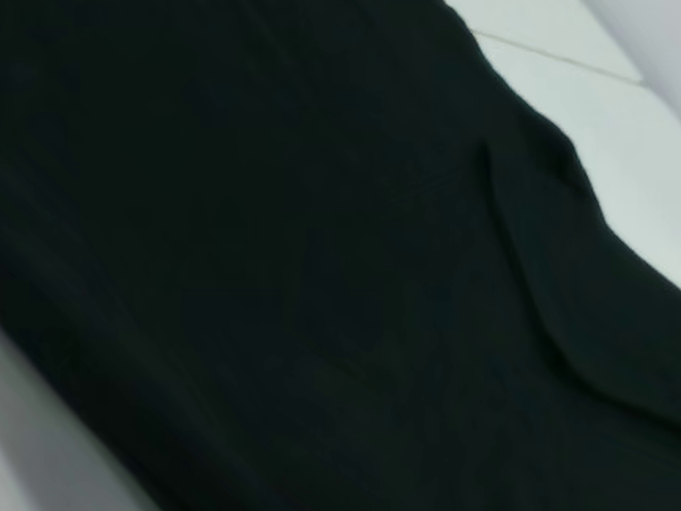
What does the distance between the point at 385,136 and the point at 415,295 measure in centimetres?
11.4

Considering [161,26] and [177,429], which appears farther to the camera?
[161,26]

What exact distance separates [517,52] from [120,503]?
0.59 meters

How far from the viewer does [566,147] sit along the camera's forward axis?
2.073 feet

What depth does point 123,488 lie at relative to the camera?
257 mm

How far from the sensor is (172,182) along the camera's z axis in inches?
13.97

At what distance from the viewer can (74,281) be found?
11.15 inches

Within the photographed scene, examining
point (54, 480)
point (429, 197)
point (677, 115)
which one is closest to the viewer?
point (54, 480)

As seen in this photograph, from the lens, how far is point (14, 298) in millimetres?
269

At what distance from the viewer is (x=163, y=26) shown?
42.1 centimetres

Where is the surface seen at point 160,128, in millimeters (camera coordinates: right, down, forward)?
(-70, -49, 371)

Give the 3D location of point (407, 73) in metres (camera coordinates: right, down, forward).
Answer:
(0.038, -0.105, 0.567)

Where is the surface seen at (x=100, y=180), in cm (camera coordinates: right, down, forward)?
(-8.3, -2.6, 33.0)

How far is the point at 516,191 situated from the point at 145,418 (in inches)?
13.09

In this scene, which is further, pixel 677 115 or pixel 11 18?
pixel 677 115

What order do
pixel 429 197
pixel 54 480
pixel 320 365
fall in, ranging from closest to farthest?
1. pixel 54 480
2. pixel 320 365
3. pixel 429 197

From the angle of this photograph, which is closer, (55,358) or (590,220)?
(55,358)

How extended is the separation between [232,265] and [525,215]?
239 millimetres

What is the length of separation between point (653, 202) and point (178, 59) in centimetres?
45.6

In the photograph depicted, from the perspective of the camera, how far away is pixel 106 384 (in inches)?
10.53

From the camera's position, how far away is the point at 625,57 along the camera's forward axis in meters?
1.00

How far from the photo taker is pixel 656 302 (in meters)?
0.58

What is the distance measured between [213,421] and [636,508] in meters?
0.21
